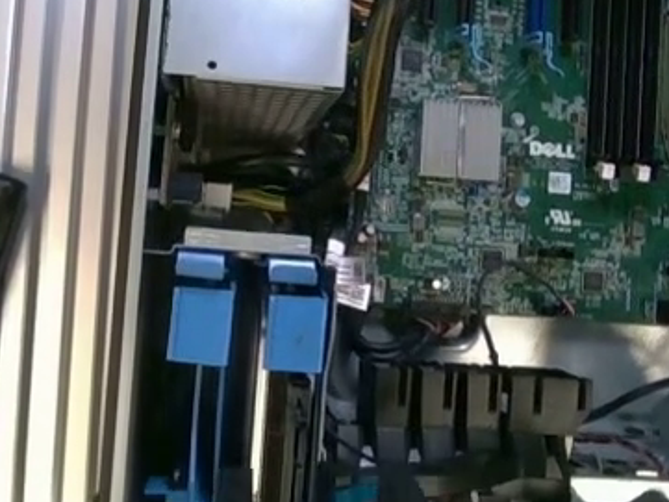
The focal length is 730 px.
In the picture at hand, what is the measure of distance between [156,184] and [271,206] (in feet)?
0.225

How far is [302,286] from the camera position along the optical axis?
25.9 cm

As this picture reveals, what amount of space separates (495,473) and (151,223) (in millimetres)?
173

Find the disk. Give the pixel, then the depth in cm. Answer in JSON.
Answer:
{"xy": [284, 449], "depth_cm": 26.0}

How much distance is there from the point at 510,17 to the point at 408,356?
7.65 inches

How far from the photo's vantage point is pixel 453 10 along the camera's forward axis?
402 millimetres

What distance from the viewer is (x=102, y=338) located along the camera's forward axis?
397 millimetres

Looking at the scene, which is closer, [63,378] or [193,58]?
[193,58]

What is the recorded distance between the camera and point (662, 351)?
1.441 ft

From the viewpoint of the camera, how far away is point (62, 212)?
0.394 metres

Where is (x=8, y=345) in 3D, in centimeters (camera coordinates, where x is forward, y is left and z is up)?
(38.9, 18.0, -5.3)

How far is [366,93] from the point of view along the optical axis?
1.044 feet

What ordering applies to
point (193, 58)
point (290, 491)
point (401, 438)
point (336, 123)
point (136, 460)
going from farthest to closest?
point (336, 123) > point (401, 438) > point (136, 460) > point (290, 491) > point (193, 58)

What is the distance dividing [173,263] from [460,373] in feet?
0.476

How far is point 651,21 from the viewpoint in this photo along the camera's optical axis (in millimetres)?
417

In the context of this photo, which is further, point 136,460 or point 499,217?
point 499,217

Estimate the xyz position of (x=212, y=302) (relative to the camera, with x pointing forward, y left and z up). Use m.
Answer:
(0.249, 0.042, -0.018)

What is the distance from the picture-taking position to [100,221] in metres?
0.396
